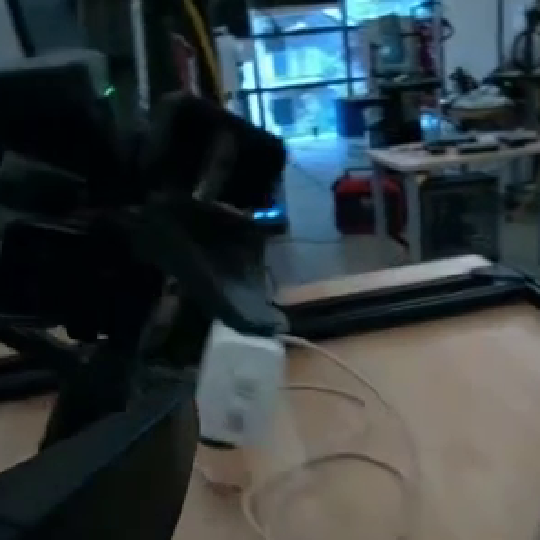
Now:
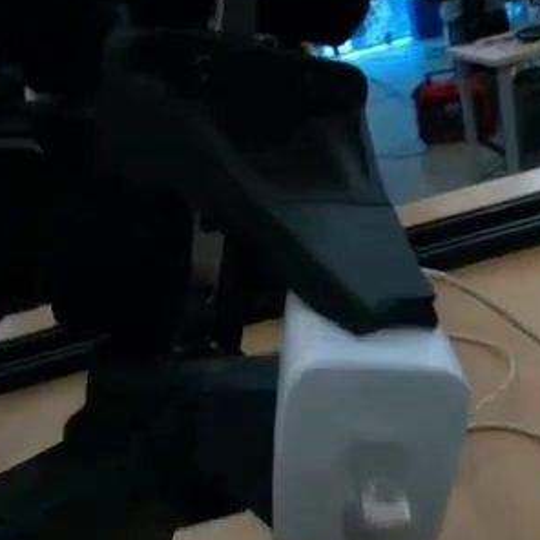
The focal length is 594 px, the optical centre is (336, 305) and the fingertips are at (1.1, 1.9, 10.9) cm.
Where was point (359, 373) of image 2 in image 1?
[242, 346]
